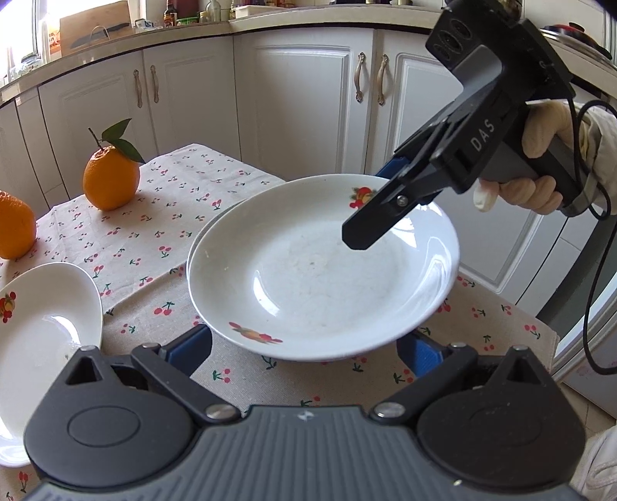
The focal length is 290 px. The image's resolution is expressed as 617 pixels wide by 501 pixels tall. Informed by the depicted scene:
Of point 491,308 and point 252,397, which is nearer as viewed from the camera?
point 252,397

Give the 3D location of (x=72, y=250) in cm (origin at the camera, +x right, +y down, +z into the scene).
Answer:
(-26.8, -1.0, 25.0)

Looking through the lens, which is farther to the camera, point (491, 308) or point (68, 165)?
point (68, 165)

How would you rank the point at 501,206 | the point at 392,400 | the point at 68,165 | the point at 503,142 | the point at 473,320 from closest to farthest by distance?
the point at 392,400 < the point at 503,142 < the point at 473,320 < the point at 501,206 < the point at 68,165

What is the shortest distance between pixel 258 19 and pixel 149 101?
1.534 feet

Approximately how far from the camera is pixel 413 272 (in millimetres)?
167

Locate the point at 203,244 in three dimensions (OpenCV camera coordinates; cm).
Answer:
(-7.0, -1.0, 18.6)

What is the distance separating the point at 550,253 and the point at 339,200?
654 mm

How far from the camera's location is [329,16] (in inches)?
21.73

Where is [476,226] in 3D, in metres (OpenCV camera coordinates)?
(0.452, -0.088, 0.665)

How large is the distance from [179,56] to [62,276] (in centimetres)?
97.4

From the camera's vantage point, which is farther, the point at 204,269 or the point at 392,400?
the point at 204,269

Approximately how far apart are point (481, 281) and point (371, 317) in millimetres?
746

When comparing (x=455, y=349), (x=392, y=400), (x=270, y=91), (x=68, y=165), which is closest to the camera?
(x=392, y=400)

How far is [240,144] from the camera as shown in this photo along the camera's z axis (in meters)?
1.200

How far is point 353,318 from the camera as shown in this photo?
16.0 centimetres

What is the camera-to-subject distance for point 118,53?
0.597 m

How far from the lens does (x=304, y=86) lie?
79.4 centimetres

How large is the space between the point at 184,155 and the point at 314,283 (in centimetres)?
38.5

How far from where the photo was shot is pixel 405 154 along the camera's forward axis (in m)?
0.218

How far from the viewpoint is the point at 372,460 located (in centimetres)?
4.4

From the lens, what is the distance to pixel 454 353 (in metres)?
0.085

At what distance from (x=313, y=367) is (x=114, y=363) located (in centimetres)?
12.3
